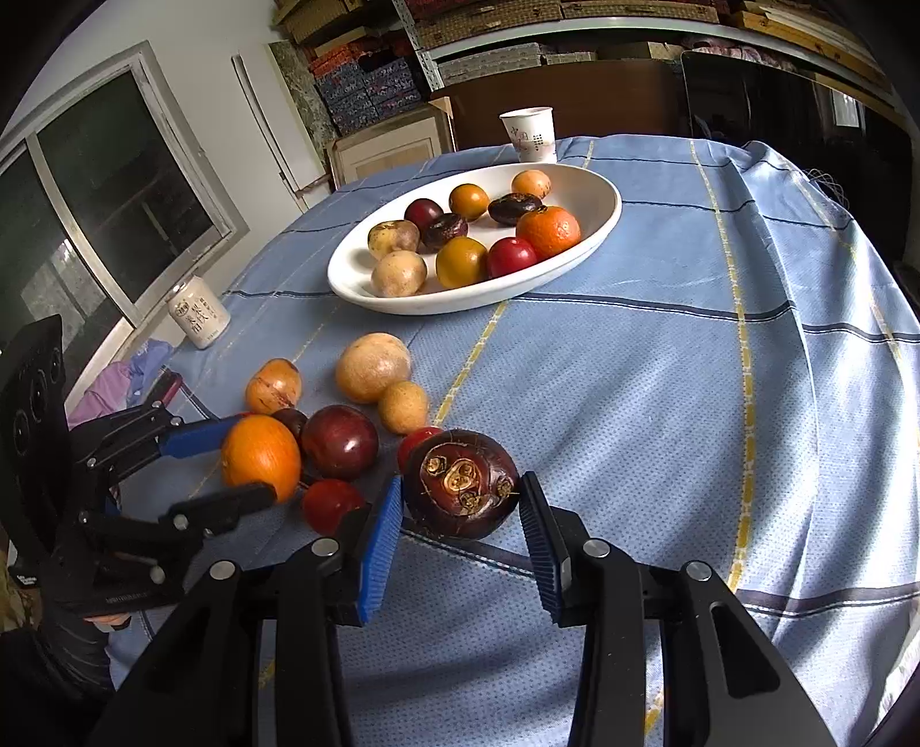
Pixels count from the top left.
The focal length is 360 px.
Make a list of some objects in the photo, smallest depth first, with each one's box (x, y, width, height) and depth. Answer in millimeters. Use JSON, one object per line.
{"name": "red tomato", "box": [301, 479, 64, 57], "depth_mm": 147}
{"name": "tan potato", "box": [378, 381, 51, 54], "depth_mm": 175}
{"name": "tan potato", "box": [335, 333, 76, 71], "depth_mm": 195}
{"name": "red tomato", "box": [486, 237, 53, 41], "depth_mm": 203}
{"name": "tan potato", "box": [371, 251, 56, 47], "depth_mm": 239}
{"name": "white oval plate", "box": [327, 163, 295, 152], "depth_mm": 261}
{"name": "tan potato", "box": [367, 220, 53, 41], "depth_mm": 274}
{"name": "white can", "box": [167, 276, 63, 73], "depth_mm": 334}
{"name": "white paper cup", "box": [500, 107, 57, 56], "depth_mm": 366}

